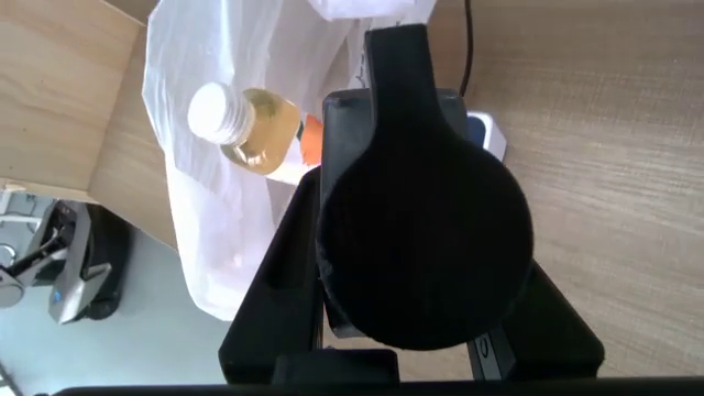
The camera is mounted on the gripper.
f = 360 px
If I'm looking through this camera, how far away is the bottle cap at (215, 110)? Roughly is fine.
Maybe 222 millimetres.
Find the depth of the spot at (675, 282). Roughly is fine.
Maybe 237 millimetres.
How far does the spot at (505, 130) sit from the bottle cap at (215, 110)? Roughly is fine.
Looks like 237 millimetres.
